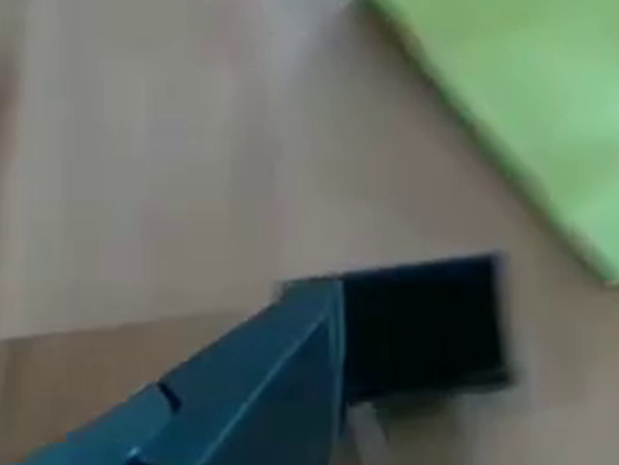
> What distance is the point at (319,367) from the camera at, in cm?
9.2
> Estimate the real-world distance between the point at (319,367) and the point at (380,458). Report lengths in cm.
4.2
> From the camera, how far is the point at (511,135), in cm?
14.4
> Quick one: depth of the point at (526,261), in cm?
13.8
